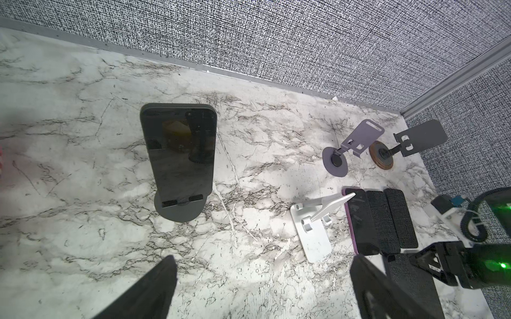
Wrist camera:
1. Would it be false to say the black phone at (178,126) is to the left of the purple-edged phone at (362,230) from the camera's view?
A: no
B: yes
A
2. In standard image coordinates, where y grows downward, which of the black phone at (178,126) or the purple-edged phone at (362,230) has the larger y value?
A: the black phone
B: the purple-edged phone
B
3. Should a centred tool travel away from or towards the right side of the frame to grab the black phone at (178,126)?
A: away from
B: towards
A
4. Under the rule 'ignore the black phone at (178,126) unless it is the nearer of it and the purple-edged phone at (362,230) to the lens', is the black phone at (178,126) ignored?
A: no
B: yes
A
